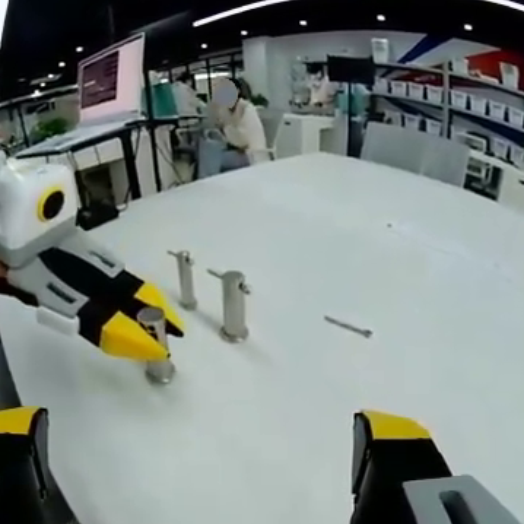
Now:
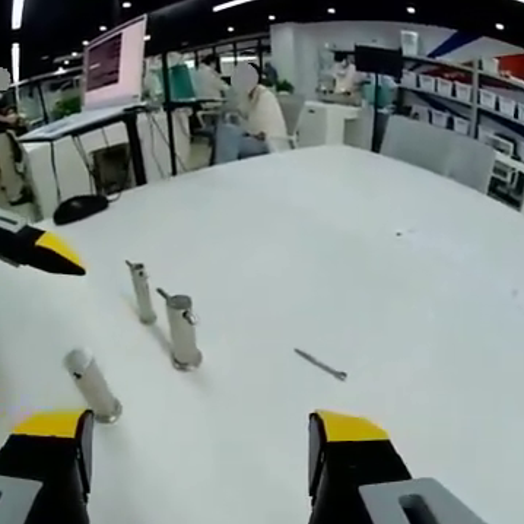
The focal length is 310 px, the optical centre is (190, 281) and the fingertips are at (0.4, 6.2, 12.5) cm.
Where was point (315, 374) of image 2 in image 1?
[345, 336]
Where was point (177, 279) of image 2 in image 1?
[218, 266]
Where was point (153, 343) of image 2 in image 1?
[199, 322]
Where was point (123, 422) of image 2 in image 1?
[176, 385]
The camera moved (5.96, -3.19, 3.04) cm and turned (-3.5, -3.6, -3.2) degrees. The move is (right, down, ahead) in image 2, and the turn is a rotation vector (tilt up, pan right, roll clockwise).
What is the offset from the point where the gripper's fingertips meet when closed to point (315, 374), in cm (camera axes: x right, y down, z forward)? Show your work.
Same point in image 1: (345, 336)
Lens distortion: too large to triangulate
Estimated depth ≈ 22.9 cm
Right of the camera ≈ 10.2 cm
Down from the camera ≈ 7.6 cm
Offset = (right, down, depth) − fingertips = (10.2, 7.6, 22.9) − (0.4, 6.2, 12.5) = (9.8, 1.4, 10.4) cm
Is that point where the fingertips would close? no
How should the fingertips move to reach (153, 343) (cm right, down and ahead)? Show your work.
Same point in image 1: (199, 322)
Lens distortion: small
Corrected for the turn = (199, 322) rotated by (3.5, 3.6, 3.2) degrees = (217, 304)
Shift in x = 217 − 153 = 64 px
Pixels from centre = 217 − 190 = 27 px
Depth = (focal length × move right − pixels from centre × move ahead) ÷ shift = (310 × 5.96 − 27 × 3.04) ÷ 64 = (1847.6 − 82.08) ÷ 64 = 1765.52 ÷ 64 = 27.6 cm
Right of the camera ≈ -3.3 cm
Down from the camera ≈ 5.7 cm
Offset = (right, down, depth) − fingertips = (-3.3, 5.7, 27.6) − (0.4, 6.2, 12.5) = (-3.7, -0.5, 15.1) cm
Is that point where the fingertips would close? no
